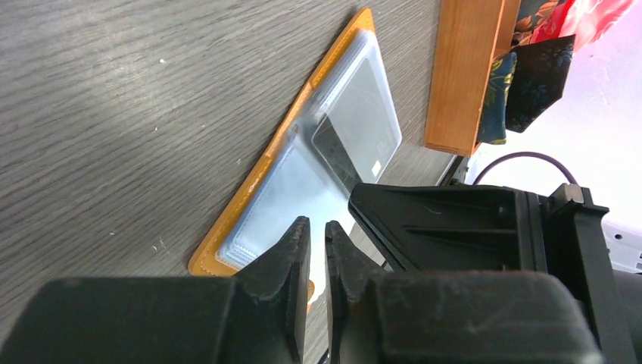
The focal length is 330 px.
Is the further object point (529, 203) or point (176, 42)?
point (529, 203)

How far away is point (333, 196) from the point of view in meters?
0.196

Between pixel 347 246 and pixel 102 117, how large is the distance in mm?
81

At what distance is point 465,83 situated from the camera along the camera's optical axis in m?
0.291

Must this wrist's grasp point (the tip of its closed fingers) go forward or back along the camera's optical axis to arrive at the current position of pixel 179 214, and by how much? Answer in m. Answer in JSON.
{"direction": "back", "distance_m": 0.029}

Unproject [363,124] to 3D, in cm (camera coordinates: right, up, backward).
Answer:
(2.6, 3.5, -19.5)

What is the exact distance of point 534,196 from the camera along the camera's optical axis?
0.490 ft

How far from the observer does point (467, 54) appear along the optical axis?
28.1cm

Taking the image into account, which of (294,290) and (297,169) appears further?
(297,169)

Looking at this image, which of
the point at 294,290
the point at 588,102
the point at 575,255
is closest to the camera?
the point at 294,290

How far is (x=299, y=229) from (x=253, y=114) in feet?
0.170

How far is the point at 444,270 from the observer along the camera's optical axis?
14.9 centimetres

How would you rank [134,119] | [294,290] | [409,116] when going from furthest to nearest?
[409,116], [134,119], [294,290]

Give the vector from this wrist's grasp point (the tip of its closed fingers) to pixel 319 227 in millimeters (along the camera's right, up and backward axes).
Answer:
(2, -8, -46)

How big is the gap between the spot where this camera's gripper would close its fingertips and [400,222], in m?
0.043

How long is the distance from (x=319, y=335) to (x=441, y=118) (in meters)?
0.226

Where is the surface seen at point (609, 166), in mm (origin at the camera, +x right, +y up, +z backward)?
(528, 32, -592)

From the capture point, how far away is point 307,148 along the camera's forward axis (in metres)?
0.162

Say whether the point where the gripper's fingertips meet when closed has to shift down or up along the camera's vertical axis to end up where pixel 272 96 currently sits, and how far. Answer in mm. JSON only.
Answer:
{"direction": "up", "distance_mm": 56}

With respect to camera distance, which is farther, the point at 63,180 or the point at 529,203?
the point at 529,203

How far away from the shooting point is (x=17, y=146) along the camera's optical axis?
78 mm

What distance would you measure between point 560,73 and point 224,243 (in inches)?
13.17

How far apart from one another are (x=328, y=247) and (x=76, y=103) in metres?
0.081

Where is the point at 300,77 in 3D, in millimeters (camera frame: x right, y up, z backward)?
(-9, 51, -156)

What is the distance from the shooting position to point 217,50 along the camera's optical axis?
0.115 metres

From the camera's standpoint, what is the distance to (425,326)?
3.1 centimetres

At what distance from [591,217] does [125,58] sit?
0.176 metres
